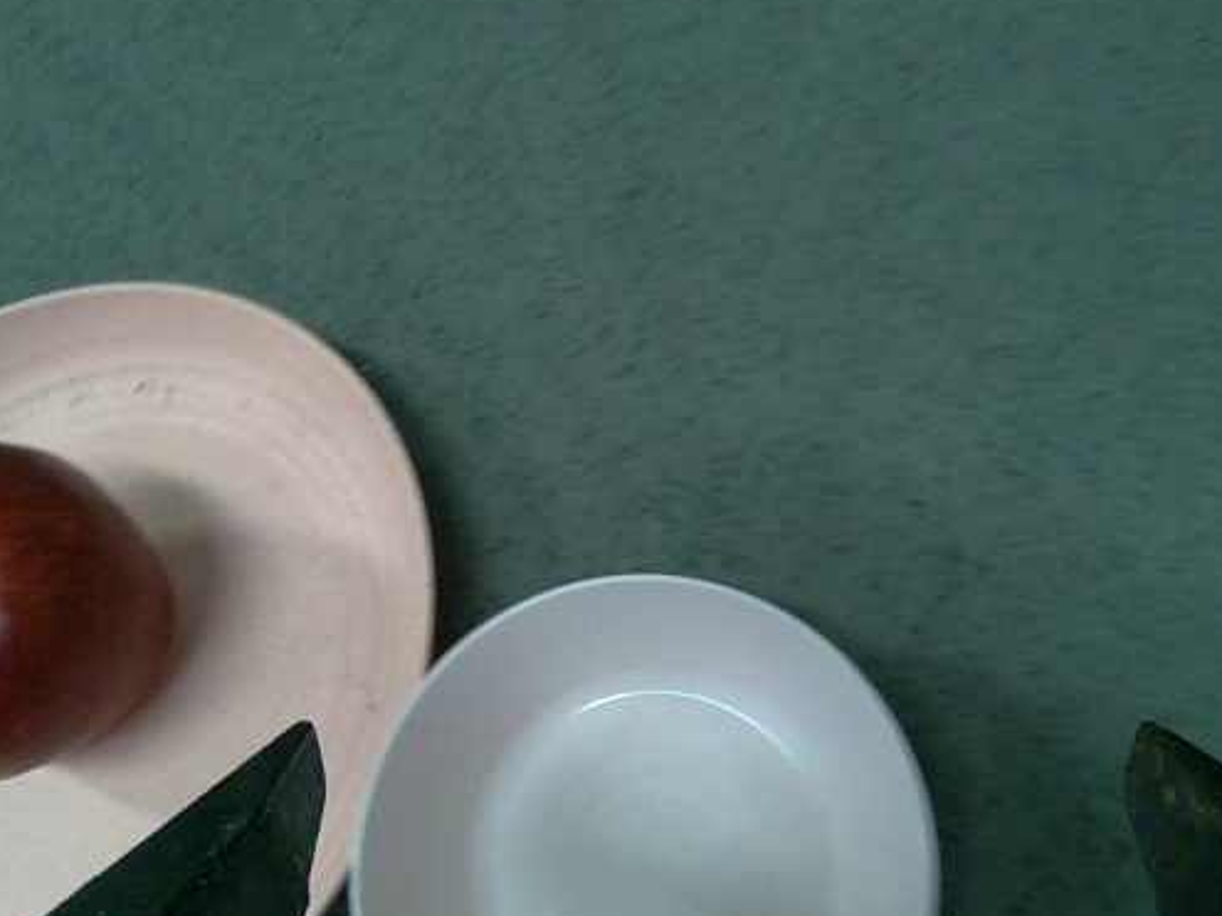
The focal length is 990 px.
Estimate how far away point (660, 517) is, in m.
0.280
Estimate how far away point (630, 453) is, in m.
0.289
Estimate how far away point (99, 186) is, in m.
0.360
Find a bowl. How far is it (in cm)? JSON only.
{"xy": [648, 872], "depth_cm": 24.1}
